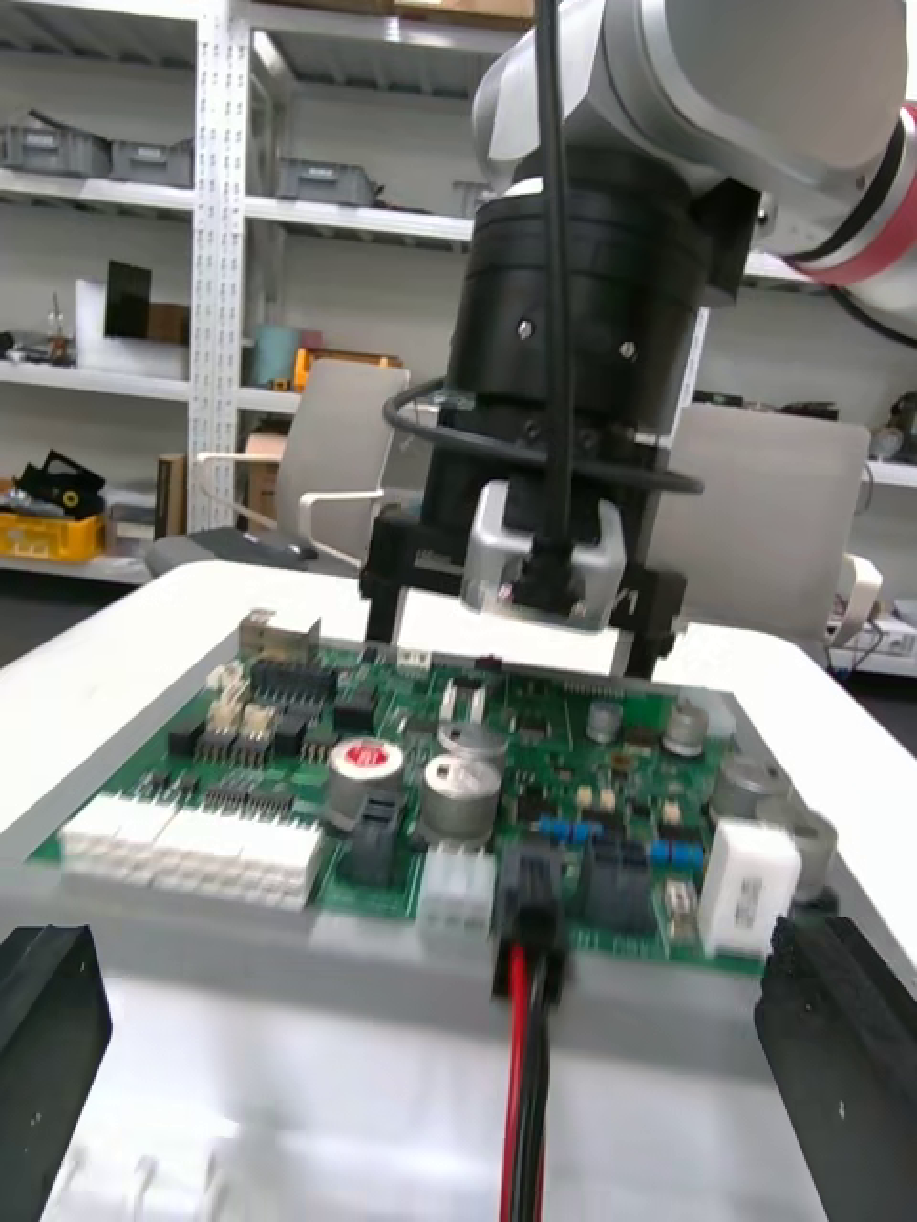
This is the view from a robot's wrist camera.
Looking at the white connector at pixel 449,888, how wide is it? I need it in centimetres. Tell me briefly.
Answer:
Roughly 1.5 cm.
Tell me the distance from the viewpoint to the white connector at pixel 449,888. I need it in centimetres. Tell me briefly.
Answer:
Roughly 15.3 cm.
